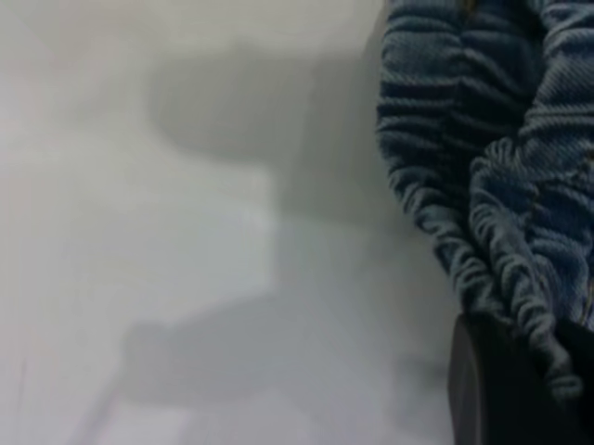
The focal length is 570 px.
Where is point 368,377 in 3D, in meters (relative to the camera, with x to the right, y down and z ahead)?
(0.020, 0.045, 0.174)

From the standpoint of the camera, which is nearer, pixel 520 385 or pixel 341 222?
pixel 520 385

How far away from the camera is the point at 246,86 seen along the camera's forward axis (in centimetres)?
16.1

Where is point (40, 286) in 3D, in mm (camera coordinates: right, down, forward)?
(-75, 16, 165)

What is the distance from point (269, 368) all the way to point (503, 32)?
0.377 ft

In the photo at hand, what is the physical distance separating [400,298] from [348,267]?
0.060 ft

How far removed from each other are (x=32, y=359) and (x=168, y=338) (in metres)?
0.04

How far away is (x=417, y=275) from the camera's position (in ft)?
0.56

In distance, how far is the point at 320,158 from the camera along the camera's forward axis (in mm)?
165

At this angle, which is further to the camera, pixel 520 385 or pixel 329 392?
pixel 329 392

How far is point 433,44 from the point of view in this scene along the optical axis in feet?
0.50

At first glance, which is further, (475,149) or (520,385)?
(475,149)

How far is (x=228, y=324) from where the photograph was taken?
0.17 meters

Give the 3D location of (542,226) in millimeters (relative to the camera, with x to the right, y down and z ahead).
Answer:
(59, -1, 142)

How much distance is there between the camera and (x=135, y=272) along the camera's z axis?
0.545ft

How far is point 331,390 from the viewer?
0.17m

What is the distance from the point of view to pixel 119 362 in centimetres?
16.9

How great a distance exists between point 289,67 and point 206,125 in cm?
2.9

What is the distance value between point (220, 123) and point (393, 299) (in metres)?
0.07

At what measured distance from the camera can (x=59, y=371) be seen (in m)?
0.17

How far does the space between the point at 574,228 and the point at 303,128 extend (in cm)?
7.6
